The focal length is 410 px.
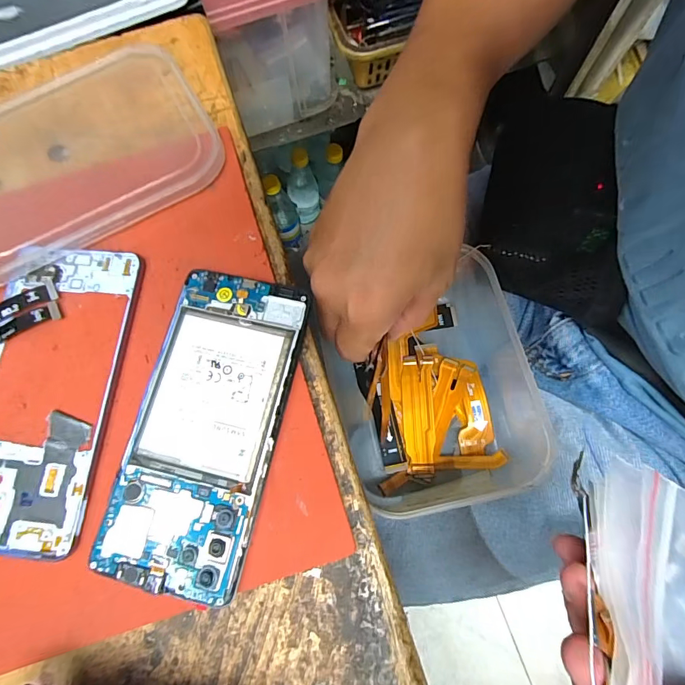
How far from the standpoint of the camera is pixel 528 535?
29.2 centimetres

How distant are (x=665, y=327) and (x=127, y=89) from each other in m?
0.379

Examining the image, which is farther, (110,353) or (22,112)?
(22,112)

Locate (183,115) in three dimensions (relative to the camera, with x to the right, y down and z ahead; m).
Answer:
(-0.103, -0.147, 0.265)

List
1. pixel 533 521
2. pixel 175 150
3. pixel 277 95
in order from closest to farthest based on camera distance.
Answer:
pixel 175 150 → pixel 533 521 → pixel 277 95

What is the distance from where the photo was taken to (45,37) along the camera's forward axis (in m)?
0.279

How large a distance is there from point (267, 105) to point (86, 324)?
1.087 ft

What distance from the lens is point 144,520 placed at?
0.191 metres

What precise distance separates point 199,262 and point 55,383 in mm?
99

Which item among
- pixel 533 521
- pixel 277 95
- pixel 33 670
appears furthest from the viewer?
pixel 277 95

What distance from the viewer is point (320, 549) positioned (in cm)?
19.4

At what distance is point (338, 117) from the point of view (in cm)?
48.3

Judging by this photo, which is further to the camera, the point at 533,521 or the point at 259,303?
the point at 533,521

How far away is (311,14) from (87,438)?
39.7 cm

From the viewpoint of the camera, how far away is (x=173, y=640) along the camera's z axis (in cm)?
19.0

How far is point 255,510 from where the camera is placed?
7.66 inches

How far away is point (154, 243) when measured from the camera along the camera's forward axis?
0.779 feet

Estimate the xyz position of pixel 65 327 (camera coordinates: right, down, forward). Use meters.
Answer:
(-0.152, -0.008, 0.225)

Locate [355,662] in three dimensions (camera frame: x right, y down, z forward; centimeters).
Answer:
(0.6, 14.5, 18.6)

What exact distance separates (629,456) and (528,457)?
7.2 cm

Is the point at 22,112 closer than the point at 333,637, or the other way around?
the point at 333,637

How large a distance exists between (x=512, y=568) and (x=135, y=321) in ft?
1.010

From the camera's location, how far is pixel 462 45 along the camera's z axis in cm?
19.9
